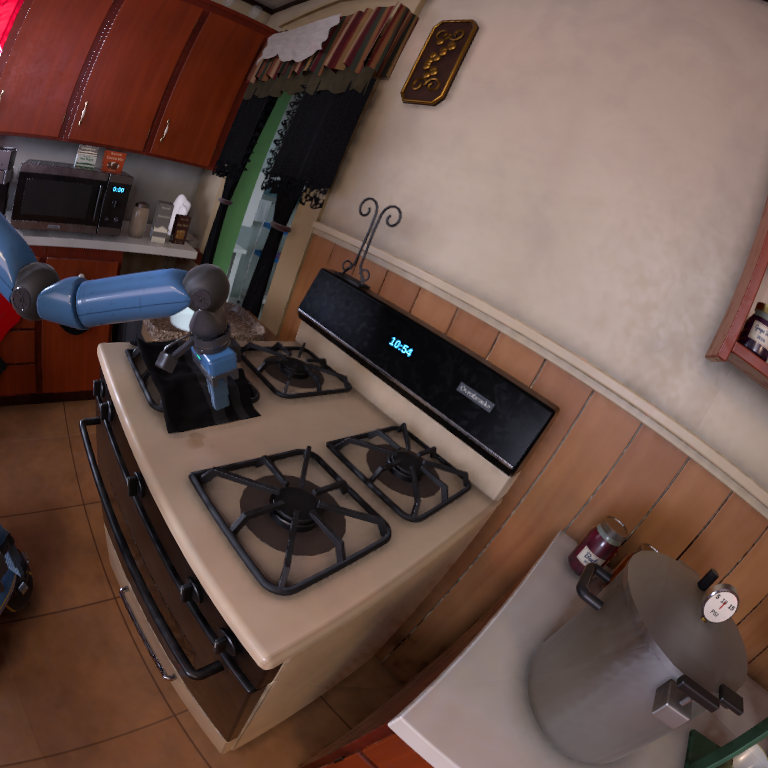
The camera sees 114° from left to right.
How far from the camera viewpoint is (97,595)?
0.929 metres

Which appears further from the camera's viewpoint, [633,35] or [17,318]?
[17,318]

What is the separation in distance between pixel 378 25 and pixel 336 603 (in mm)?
1599

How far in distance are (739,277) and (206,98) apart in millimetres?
2253

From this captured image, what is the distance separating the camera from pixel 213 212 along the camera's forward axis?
1791mm

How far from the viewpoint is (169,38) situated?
3.659 ft

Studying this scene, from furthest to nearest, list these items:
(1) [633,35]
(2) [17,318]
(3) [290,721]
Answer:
(2) [17,318] → (3) [290,721] → (1) [633,35]

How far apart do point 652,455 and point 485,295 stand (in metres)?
0.535

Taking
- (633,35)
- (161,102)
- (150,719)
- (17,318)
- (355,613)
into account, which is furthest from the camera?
(161,102)

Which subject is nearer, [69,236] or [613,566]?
[613,566]

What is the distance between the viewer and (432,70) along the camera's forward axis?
90.6 cm

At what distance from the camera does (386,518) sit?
630 mm

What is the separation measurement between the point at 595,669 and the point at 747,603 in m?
0.611

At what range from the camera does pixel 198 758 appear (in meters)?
0.631

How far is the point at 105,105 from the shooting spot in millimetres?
1132

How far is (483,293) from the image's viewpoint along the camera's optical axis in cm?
90.4

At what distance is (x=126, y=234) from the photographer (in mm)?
1541

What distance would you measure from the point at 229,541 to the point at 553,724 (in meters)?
0.482

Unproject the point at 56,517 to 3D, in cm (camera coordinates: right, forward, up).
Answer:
(-129.0, 107.4, -52.6)

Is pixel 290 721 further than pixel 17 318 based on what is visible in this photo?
No

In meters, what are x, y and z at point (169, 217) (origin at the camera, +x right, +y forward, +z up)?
(-1.043, 1.562, 0.810)

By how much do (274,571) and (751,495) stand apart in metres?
0.881

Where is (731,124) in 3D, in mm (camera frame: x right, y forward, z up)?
(756, 455, 564)
